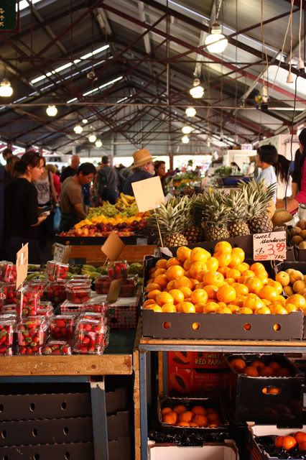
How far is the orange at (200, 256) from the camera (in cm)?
236.5
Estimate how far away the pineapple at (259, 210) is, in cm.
299.0
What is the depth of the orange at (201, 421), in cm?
249.9
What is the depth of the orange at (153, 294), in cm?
223.3
